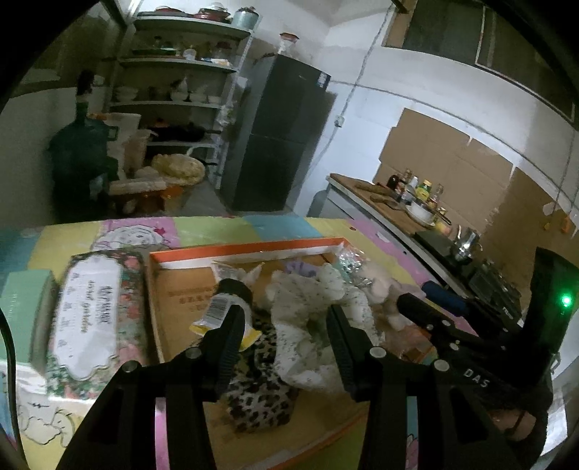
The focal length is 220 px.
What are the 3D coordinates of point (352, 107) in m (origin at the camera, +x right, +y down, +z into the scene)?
(0.559, -1.247, 1.561)

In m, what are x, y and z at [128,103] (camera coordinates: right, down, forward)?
(-1.173, -1.092, 1.033)

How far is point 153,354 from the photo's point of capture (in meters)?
0.132

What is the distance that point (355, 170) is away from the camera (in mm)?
1680

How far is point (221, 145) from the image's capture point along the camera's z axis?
6.120 ft

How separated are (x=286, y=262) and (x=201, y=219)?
16.0 centimetres

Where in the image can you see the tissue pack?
(87, 318)

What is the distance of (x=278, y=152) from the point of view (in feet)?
5.963

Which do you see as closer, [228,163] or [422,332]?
[422,332]

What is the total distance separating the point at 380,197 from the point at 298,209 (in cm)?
129.3

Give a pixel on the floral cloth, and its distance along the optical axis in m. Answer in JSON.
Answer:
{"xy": [307, 325], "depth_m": 0.170}

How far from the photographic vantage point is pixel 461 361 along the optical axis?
0.091 metres

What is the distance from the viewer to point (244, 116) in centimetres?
161.6

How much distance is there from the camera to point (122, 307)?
0.409 feet

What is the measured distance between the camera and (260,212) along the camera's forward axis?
2188mm

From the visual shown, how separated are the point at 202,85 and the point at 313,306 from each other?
6.596 feet

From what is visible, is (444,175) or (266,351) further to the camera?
(444,175)

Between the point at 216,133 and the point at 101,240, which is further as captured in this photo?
the point at 216,133

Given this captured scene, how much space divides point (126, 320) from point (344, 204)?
115.1 centimetres

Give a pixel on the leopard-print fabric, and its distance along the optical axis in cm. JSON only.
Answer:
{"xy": [261, 393], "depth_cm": 14.2}
